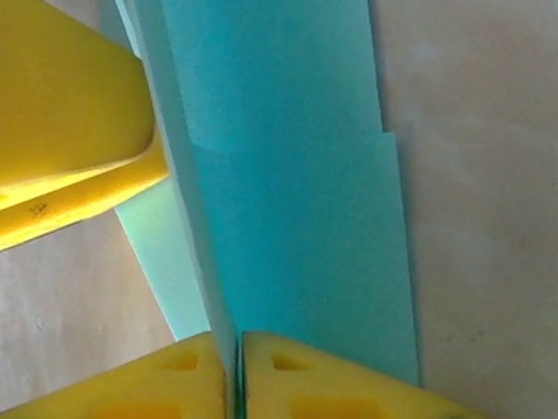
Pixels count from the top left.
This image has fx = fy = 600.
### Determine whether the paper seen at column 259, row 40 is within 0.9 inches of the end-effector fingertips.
no

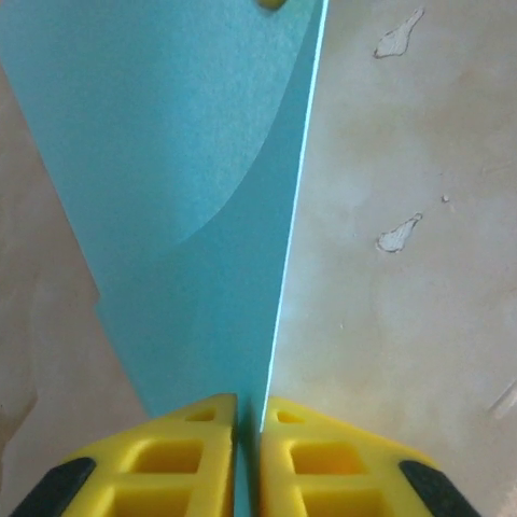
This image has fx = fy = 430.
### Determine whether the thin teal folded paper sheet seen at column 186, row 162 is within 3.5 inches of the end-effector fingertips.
yes

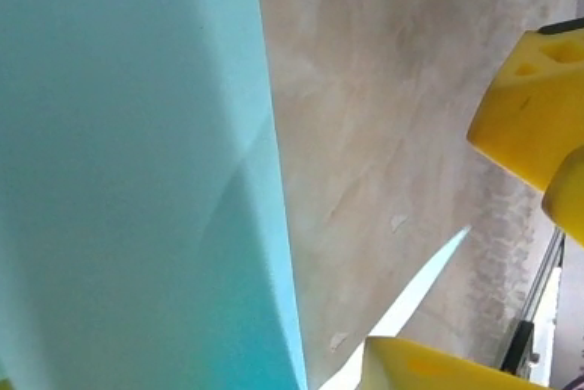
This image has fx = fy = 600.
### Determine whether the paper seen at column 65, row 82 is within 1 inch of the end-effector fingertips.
no

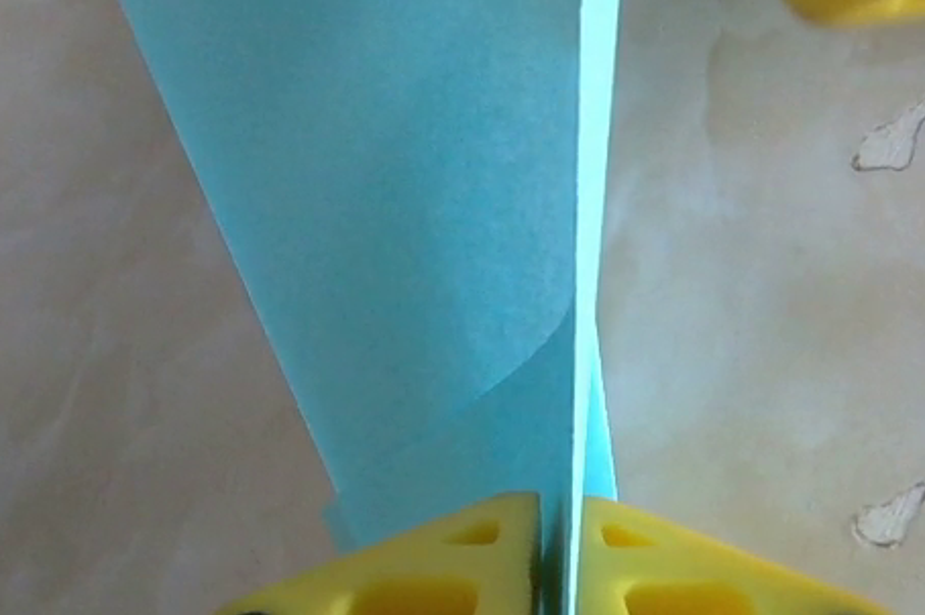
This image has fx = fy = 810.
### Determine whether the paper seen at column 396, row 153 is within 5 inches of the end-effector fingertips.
yes

